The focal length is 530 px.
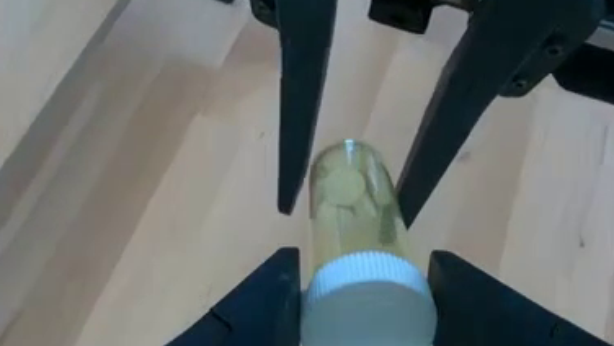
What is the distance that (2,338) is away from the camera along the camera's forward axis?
1.239 ft

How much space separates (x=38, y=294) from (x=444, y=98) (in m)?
0.360

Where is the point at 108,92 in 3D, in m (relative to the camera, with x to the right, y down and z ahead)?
(-0.172, -0.070, 0.464)

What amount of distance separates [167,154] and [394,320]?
375 millimetres

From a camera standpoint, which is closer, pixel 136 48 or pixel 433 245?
pixel 433 245

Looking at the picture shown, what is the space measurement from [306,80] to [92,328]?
0.317 m

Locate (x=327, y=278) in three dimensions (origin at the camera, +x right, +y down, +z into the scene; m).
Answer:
(0.004, 0.020, 0.098)

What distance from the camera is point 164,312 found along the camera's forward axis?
393 millimetres

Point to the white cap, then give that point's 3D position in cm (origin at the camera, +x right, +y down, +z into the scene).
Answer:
[366,319], at (1.1, 2.7, 9.6)

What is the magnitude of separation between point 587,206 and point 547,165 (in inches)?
1.90

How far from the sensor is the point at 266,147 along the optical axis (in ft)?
1.488

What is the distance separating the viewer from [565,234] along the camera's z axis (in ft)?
1.449

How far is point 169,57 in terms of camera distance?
482 mm

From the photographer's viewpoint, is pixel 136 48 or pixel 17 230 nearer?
pixel 17 230

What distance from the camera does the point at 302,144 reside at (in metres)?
0.145

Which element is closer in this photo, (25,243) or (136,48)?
(25,243)

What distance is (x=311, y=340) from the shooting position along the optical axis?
0.099 metres

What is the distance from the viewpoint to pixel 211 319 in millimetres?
74
